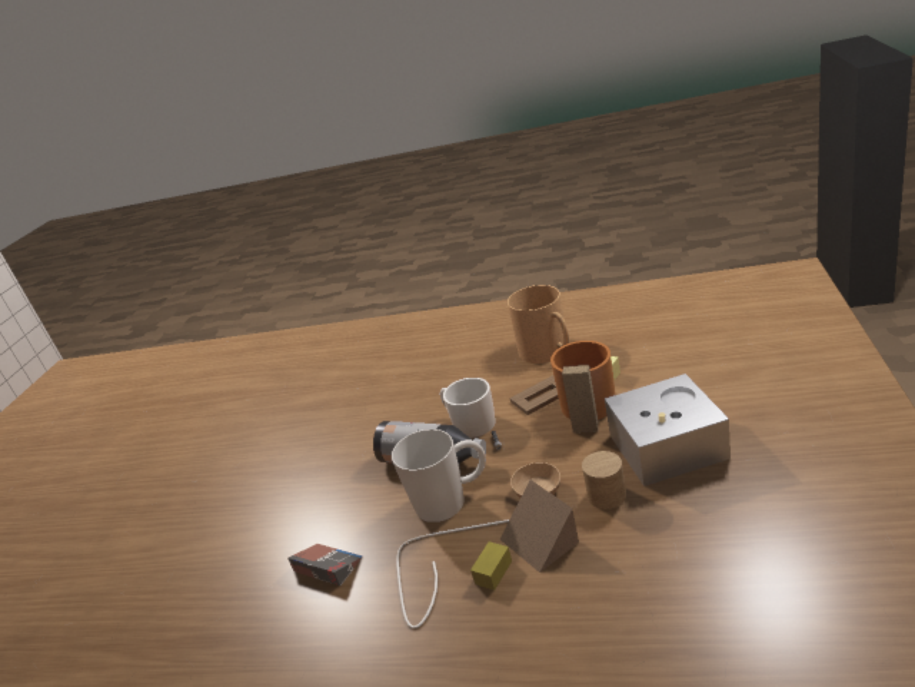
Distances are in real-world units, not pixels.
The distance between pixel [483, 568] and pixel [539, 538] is 85 mm.
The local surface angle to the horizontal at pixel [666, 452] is 90°.
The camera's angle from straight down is 61°.
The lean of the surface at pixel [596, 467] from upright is 90°.
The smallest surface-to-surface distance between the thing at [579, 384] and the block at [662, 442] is 22 mm.
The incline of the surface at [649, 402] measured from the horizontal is 0°.
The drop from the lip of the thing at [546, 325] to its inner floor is 106 mm.
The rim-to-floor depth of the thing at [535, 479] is 20 mm.
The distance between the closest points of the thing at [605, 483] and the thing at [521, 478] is 37 mm.
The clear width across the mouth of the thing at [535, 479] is 70 mm.
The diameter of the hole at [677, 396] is 50 mm.
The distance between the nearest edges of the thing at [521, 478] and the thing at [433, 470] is 43 mm.
